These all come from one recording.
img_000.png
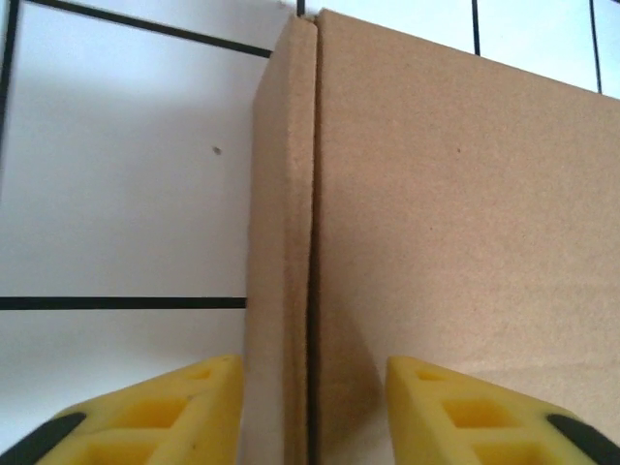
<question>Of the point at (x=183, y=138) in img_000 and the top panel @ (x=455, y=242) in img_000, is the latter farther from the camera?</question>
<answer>No</answer>
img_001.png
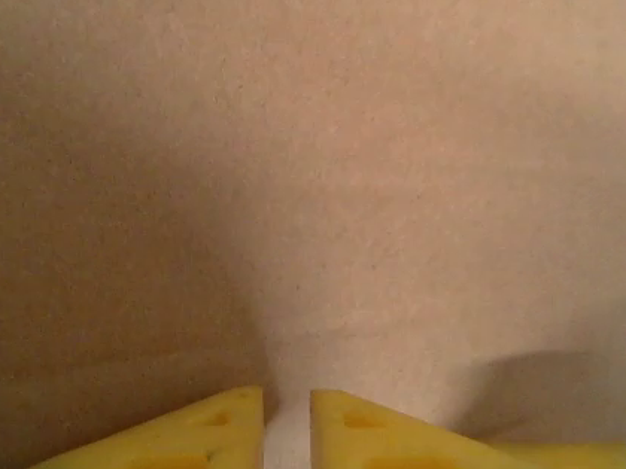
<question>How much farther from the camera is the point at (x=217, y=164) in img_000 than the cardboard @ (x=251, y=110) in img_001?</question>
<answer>5.1 cm</answer>
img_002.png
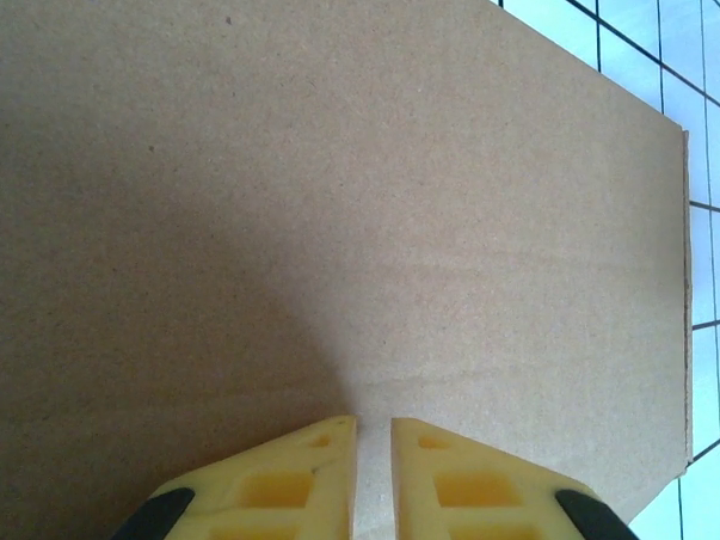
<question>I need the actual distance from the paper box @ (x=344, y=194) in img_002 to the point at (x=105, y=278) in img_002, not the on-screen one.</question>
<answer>4.6 cm</answer>
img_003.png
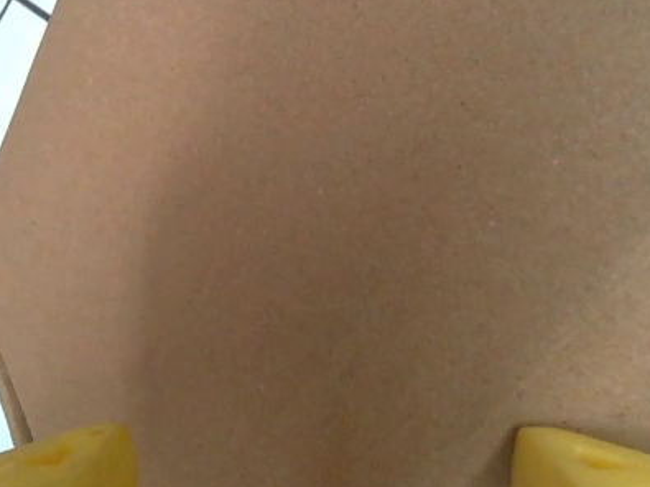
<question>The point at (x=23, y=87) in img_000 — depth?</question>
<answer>12.2 cm</answer>
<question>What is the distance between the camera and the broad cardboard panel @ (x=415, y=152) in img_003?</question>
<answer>10.4 cm</answer>
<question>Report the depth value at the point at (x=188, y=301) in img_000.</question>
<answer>13.3 cm</answer>
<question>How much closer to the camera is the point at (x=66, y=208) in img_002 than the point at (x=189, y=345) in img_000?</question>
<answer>6.6 cm</answer>
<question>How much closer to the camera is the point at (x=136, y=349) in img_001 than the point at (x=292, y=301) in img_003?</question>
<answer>3.7 cm</answer>
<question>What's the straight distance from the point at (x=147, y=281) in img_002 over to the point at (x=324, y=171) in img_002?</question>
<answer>3.9 cm</answer>
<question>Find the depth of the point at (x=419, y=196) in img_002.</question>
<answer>10.9 cm</answer>
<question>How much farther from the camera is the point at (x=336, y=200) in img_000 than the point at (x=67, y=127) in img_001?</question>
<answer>2.4 cm</answer>
